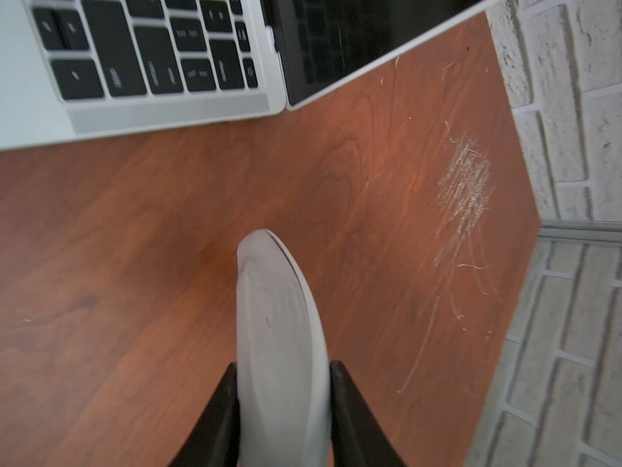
depth reading for the spot at x=210, y=123: 6.1 inches
the spot at x=203, y=100/the spot at x=560, y=230 closer to camera: the spot at x=203, y=100
d(the spot at x=560, y=230, the spot at x=173, y=432): 30.5 inches
true distance the spot at x=197, y=218 to the spot at x=245, y=97: 3.0 inches
the spot at x=203, y=251 depth: 6.2 inches
